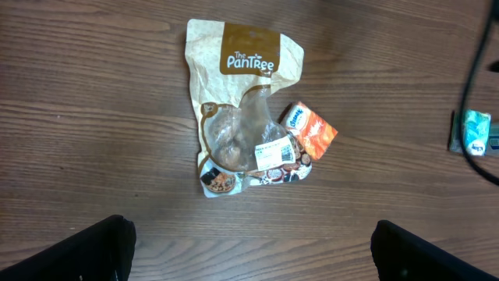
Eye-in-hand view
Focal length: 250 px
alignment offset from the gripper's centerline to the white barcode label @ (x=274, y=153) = 3.0 centimeters right and 7.7 centimeters down
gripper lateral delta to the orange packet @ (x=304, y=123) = 7.4 centimeters right
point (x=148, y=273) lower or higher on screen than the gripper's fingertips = lower
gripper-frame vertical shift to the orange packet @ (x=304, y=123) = 5.8 centimeters down
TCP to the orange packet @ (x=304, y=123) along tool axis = 25.0 centimeters
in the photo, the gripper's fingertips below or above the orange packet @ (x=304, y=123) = below
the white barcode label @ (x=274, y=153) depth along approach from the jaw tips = 20.0 centimeters
